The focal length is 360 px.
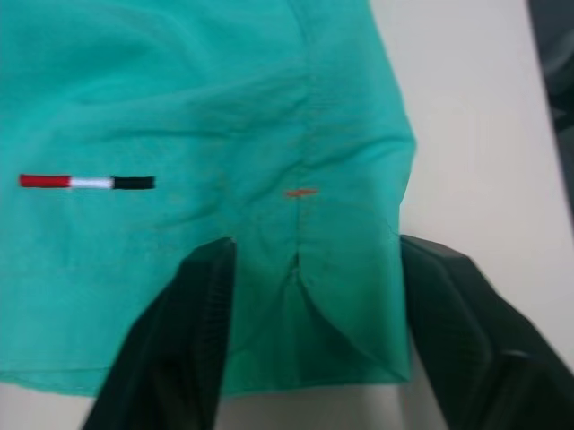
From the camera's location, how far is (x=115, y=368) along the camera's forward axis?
0.06 metres

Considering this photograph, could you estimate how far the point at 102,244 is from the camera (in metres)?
0.11

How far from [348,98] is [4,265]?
0.12 meters

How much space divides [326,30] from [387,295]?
7.9cm

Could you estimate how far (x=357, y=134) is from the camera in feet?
0.33

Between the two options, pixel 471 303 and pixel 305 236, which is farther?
pixel 305 236

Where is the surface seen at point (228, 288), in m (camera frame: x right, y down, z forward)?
(-0.014, 0.017, 0.087)

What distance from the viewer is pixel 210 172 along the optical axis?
0.11m

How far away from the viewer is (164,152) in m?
0.11

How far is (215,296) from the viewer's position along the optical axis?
74mm

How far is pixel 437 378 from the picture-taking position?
0.243 ft

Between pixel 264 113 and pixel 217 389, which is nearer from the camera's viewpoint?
pixel 217 389

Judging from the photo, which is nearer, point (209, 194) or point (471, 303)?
point (471, 303)

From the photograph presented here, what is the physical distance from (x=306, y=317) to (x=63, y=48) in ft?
0.37

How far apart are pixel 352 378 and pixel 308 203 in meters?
0.05

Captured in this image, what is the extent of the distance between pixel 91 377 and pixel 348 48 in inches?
4.73

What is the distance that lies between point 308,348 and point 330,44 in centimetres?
8.6

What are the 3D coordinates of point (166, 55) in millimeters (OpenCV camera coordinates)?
(-39, -52, 112)

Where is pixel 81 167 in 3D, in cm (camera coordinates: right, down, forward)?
(-6.6, -1.6, 11.2)

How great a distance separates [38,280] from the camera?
0.11 metres

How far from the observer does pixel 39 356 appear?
0.329 ft
